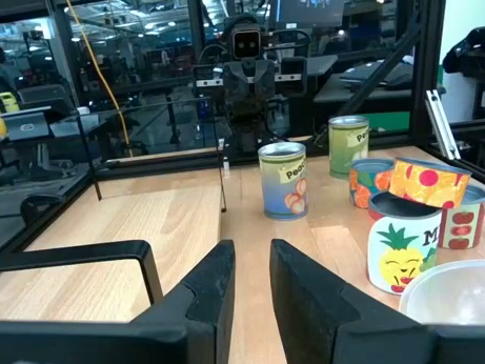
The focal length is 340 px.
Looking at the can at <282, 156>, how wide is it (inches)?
2.4 in or so.
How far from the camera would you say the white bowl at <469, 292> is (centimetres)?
I'd estimate 27.8 cm.
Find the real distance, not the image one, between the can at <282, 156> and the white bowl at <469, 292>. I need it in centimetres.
About 27.3 cm, straight-line.
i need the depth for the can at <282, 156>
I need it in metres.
Roughly 0.485 m from the viewpoint.
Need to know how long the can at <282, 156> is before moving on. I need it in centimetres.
It's about 11.3 cm long.
